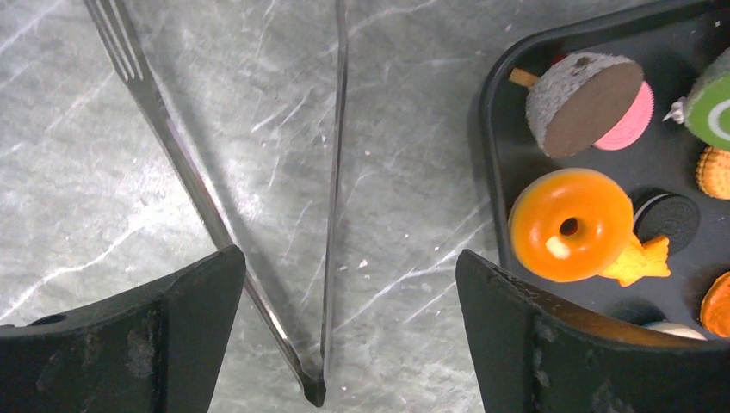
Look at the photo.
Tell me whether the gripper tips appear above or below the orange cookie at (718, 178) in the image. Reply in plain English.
In the image, the gripper tips are below the orange cookie at (718, 178).

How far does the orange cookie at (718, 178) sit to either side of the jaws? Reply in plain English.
Close to 23.7 centimeters to the right.

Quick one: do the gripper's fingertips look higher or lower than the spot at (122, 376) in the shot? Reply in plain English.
The gripper's fingertips are higher in the shot.

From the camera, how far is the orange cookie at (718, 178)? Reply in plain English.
Roughly 24.0 centimeters from the viewpoint.

